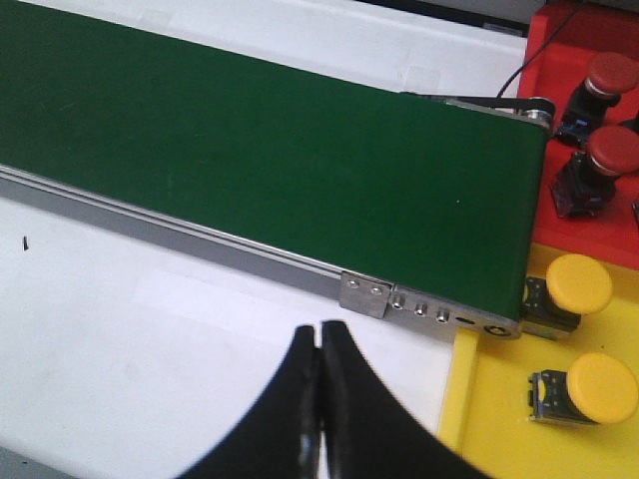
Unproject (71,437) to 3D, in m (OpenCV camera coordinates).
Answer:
(-0.166, 0.142, 0.337)

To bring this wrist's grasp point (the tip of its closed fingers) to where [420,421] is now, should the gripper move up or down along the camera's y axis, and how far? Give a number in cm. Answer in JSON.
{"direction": "down", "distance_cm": 10.1}

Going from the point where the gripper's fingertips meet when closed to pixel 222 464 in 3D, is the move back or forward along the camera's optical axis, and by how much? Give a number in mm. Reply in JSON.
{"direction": "back", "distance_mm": 53}

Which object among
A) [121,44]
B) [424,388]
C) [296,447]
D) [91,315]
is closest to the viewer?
[296,447]

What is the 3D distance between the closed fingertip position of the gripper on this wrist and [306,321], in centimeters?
25.7

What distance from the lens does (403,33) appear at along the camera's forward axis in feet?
1.62

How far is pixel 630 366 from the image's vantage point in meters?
0.35

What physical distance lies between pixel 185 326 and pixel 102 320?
2.48 inches

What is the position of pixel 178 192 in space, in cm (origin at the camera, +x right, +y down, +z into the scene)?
(-9.5, -2.5, 33.8)

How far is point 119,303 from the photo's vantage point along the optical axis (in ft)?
1.24

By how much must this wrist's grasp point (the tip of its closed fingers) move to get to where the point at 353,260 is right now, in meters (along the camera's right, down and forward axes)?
(0.021, -0.011, 0.198)

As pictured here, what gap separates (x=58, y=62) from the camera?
391 millimetres

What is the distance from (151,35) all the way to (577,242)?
0.37 metres

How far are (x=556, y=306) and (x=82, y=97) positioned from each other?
1.212ft

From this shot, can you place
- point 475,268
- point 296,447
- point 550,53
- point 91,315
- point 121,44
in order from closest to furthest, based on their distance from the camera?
point 296,447
point 475,268
point 91,315
point 121,44
point 550,53

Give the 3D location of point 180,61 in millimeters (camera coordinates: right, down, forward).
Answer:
(-107, -131, 389)

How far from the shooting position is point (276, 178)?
13.45 inches

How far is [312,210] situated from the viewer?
0.33 m

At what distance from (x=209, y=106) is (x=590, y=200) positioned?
293 millimetres

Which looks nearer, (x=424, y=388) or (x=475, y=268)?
(x=475, y=268)

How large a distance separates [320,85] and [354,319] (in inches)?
7.09

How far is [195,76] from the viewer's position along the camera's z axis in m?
0.38

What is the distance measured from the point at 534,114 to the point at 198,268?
0.916 feet

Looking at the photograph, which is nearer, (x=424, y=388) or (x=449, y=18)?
(x=424, y=388)

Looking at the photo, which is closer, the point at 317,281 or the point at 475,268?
the point at 475,268

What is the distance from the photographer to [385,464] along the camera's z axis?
0.205ft

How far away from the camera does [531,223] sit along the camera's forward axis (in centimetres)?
32.6
